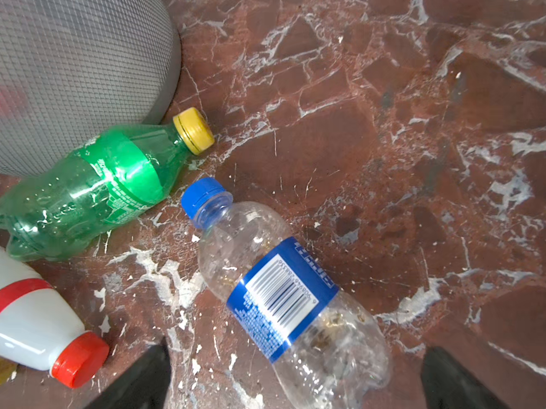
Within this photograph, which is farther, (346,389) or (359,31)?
(359,31)

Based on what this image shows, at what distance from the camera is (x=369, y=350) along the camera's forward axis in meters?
0.146

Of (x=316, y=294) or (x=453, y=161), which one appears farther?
(x=453, y=161)

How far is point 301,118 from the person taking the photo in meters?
0.236

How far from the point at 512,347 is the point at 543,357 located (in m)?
0.017

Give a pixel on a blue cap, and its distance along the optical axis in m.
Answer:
[205,198], 0.188 m

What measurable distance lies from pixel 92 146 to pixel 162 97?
0.082 metres

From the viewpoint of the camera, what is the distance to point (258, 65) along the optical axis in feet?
0.847

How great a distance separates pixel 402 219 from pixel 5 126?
0.896 ft

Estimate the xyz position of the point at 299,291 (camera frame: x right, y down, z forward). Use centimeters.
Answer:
(1.5, 4.3, 15.1)

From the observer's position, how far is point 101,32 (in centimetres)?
20.0

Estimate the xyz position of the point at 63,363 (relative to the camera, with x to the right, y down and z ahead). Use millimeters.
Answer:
(-138, 99, 200)

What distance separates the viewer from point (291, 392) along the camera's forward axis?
0.493 feet

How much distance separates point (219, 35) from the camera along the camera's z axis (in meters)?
0.276

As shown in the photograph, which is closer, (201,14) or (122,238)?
(122,238)

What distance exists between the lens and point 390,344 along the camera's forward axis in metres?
0.184

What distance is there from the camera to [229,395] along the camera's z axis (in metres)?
0.201

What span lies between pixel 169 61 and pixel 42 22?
0.323 ft
